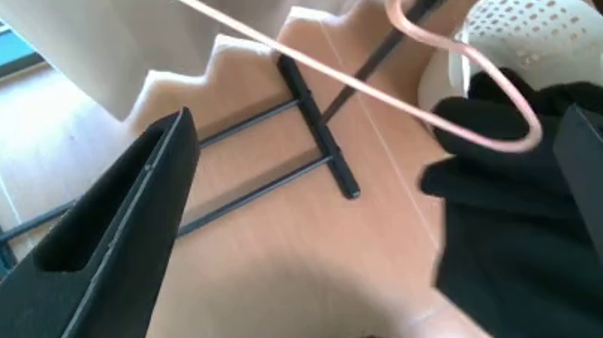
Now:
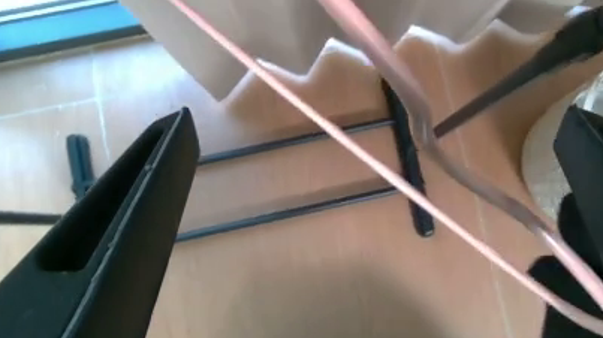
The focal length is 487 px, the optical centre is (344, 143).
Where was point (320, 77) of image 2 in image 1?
[217, 75]
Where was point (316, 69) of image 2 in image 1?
[212, 68]
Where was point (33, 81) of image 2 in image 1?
out of view
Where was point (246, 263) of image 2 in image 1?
[191, 272]
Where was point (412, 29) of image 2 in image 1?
[293, 11]
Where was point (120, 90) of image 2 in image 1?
[7, 134]
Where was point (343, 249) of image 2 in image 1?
[281, 231]
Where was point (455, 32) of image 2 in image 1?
[334, 5]
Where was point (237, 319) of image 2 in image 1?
[196, 327]
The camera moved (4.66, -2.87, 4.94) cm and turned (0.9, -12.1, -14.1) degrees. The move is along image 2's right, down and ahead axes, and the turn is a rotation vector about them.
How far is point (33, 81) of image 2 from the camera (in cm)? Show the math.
Same point in image 1: out of view, so can't triangulate
Depth by eye ~ 112.1 cm
